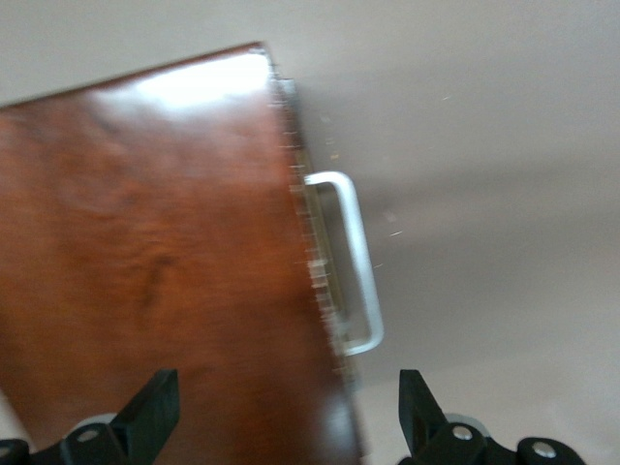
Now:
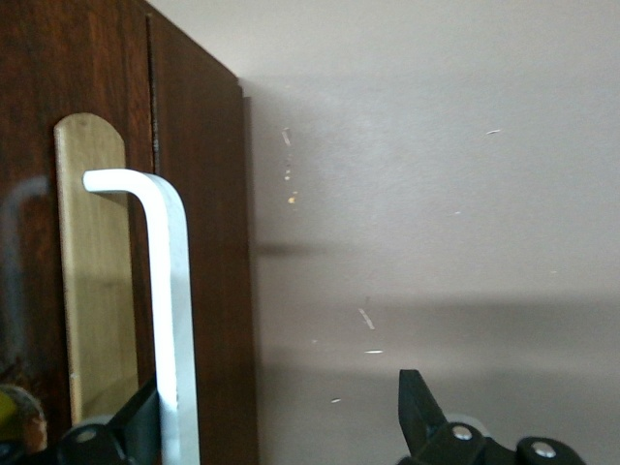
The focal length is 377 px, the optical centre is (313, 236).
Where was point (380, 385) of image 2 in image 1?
[394, 249]
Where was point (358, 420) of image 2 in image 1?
[385, 272]
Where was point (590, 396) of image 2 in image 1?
[493, 226]
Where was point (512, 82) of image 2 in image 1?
[443, 70]
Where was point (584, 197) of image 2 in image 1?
[483, 128]
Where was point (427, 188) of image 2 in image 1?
[405, 136]
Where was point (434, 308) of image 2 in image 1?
[417, 201]
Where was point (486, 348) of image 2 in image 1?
[445, 215]
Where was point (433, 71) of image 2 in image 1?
[400, 66]
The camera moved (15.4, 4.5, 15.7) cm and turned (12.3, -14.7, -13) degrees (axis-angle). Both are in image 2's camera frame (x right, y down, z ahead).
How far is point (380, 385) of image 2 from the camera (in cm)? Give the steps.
Same point in image 1: (394, 249)
Lens distortion: small
Without the rotation = (394, 249) rotated by (-12.3, 14.7, 13) degrees = (493, 370)
Parallax in x = 493 - 380 = 113 px
Pixels from centre = 493 - 313 = 180 px
Depth = (focal length * move right - pixels from centre * move ahead) / parallax = (377 * 15.4 - 180 * 15.7) / 113 = (5805.8 - 2826) / 113 = 2979.8 / 113 = 26.4 cm
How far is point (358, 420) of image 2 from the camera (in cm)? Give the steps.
Same point in image 1: (385, 272)
Lens distortion: small
Without the rotation = (385, 272) rotated by (-12.3, 14.7, 13) degrees = (477, 393)
Parallax in x = 477 - 358 = 119 px
Pixels from centre = 477 - 313 = 164 px
Depth = (focal length * move right - pixels from centre * move ahead) / parallax = (377 * 15.4 - 164 * 15.7) / 119 = (5805.8 - 2574.8) / 119 = 3231 / 119 = 27.2 cm
